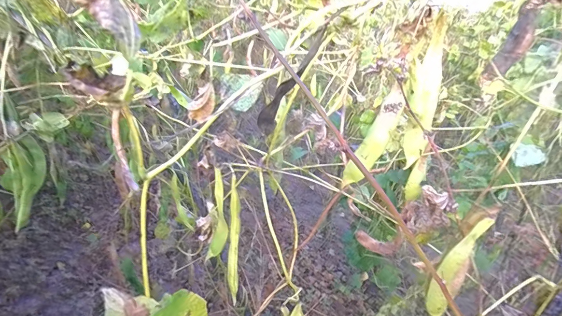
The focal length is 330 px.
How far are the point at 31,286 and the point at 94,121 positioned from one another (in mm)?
1003

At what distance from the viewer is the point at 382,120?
0.32 m

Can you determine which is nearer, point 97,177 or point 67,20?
point 67,20

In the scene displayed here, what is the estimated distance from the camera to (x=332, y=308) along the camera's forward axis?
6.042ft

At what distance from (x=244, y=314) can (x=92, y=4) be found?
936mm

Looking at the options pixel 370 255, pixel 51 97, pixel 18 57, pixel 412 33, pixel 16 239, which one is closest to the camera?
pixel 412 33

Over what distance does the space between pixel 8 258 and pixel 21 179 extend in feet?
5.85

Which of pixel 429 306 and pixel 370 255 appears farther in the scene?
pixel 370 255

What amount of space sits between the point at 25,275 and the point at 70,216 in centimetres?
59.9

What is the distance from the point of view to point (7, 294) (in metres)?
1.74

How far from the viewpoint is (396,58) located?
0.991 ft

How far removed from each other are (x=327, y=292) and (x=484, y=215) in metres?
1.80

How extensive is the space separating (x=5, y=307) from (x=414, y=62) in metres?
2.24

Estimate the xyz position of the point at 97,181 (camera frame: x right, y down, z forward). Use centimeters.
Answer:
(-141.1, 18.0, 251.0)

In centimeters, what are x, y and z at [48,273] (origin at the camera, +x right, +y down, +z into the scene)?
(-137.2, 68.1, 192.5)

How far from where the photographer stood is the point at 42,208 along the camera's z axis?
2.35 metres

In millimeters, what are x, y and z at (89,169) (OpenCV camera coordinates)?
(-1453, 90, 2475)

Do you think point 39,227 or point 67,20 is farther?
point 39,227

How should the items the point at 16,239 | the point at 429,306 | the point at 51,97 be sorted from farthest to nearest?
the point at 16,239
the point at 51,97
the point at 429,306

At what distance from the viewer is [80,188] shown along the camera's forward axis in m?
2.47

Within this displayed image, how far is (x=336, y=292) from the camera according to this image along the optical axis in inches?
76.25

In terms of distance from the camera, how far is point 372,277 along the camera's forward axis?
1.81m

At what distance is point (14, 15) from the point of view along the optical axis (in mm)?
593
